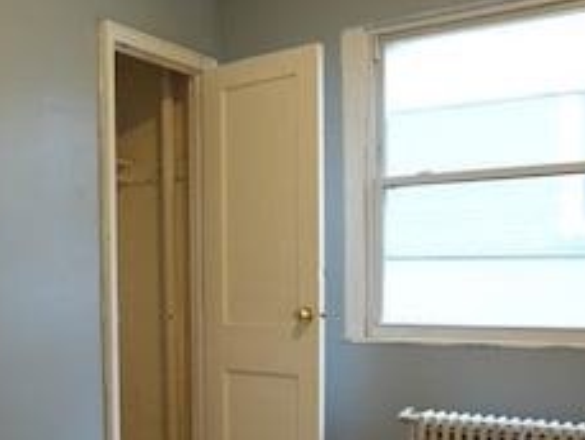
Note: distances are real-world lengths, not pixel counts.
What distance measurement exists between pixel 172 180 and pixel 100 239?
0.98 m

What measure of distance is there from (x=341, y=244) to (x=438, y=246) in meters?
0.43

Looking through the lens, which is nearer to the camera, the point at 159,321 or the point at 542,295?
the point at 542,295

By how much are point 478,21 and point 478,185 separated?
2.15ft

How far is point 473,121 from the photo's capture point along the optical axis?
3.40 meters

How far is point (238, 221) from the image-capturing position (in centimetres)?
357

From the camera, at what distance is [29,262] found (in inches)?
110

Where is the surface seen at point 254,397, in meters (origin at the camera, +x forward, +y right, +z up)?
(3.48, -0.18, -0.81)

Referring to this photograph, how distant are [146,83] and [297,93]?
1.11 metres

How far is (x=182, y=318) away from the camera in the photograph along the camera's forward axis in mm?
4020

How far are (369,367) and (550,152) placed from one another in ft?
3.76

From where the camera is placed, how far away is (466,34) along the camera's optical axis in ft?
11.4

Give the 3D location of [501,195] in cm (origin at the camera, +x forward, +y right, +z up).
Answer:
(330, 83, 8)

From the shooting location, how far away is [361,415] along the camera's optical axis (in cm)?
349

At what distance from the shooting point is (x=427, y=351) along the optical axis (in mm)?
3358

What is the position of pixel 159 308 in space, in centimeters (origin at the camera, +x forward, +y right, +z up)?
(409, -71, -47)

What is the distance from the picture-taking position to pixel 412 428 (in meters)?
3.14

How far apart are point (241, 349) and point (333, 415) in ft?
1.74

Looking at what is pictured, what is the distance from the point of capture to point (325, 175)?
3.64 meters

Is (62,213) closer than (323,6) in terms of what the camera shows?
Yes
